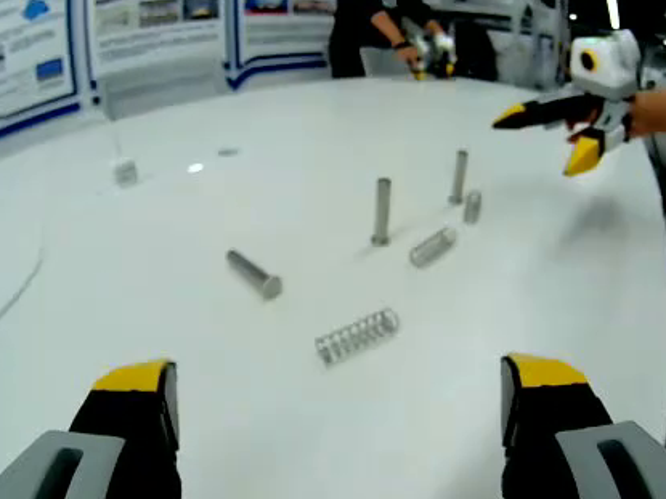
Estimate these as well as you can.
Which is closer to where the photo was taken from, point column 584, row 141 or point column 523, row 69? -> point column 584, row 141
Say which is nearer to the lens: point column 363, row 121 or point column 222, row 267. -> point column 222, row 267
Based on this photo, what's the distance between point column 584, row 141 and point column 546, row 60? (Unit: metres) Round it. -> 3.30 meters
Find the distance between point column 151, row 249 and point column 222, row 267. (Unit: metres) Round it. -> 0.08 meters
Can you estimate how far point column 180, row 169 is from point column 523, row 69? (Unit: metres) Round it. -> 2.69 meters
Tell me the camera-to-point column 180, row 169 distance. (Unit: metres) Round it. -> 0.45 meters
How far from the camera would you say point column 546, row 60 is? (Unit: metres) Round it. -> 2.43 meters
